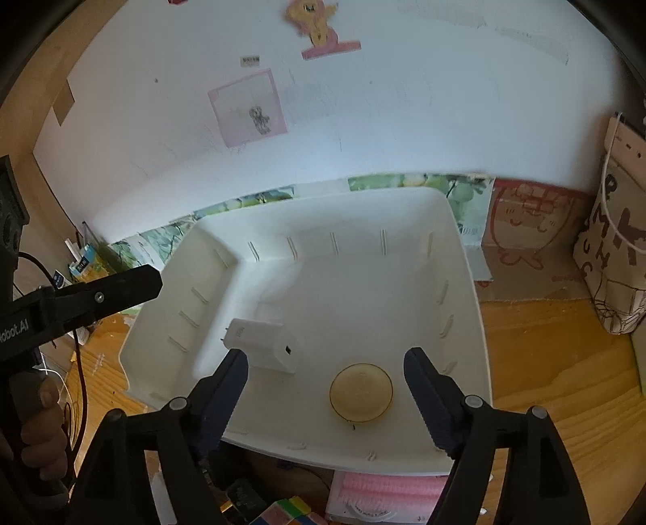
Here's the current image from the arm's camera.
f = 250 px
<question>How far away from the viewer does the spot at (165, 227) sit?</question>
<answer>That's 322 millimetres.</answer>
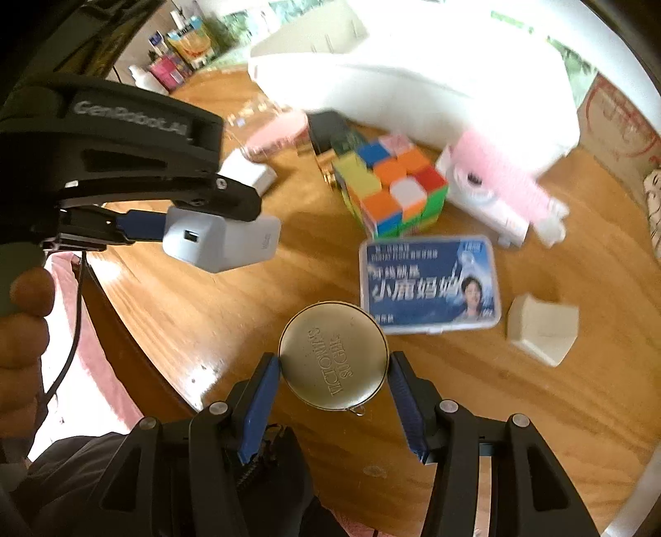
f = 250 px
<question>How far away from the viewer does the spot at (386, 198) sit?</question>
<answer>That's 145 millimetres.</answer>
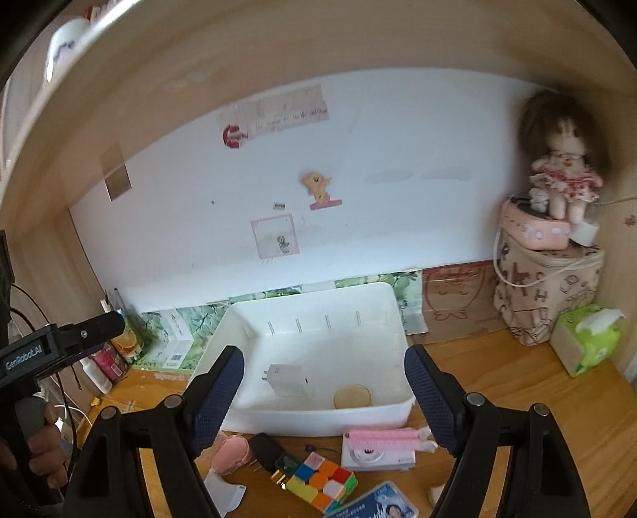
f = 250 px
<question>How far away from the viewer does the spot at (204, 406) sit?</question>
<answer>That's 67 millimetres.</answer>
